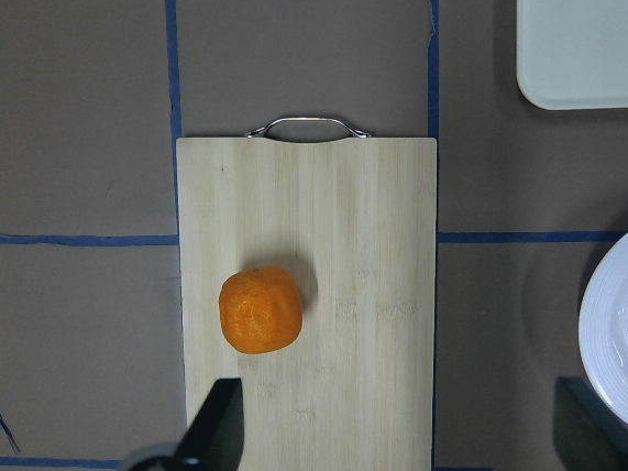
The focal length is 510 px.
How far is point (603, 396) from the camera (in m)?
0.460
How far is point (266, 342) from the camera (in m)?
0.424
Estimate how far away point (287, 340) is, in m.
0.434
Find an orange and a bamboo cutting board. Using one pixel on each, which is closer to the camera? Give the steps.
Orange: at (260, 299), depth ≈ 42.0 cm
Bamboo cutting board: at (335, 211), depth ≈ 47.7 cm
Depths: 42.0 < 47.7
Closer: orange
